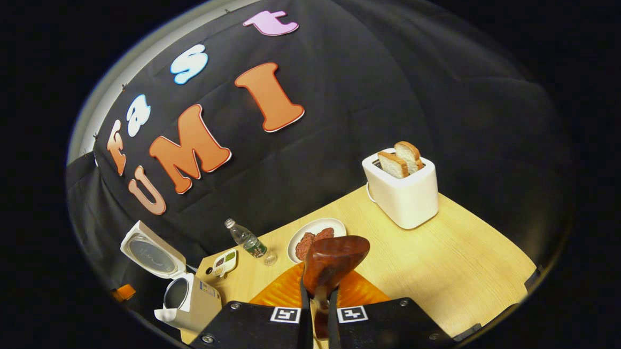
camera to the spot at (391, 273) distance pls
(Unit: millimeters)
271
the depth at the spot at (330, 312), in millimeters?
61
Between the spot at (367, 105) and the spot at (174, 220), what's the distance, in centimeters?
103.5
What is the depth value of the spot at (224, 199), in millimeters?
662
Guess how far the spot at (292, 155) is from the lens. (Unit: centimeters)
63.0
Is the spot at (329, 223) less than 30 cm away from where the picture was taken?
No.
